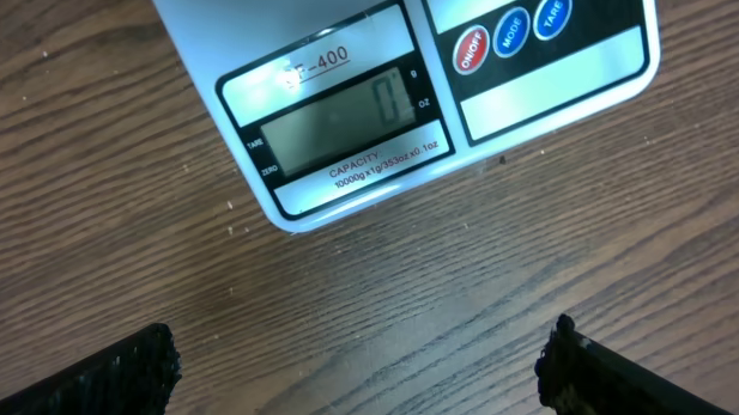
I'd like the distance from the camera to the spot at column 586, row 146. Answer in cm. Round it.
16

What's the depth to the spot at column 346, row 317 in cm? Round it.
17

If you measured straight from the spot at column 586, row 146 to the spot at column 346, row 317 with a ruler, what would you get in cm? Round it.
12

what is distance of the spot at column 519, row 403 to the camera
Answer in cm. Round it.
18

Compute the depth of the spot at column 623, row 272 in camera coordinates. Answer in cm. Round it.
17

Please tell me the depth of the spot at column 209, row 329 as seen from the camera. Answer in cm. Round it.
17

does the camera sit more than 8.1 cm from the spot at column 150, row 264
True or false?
true

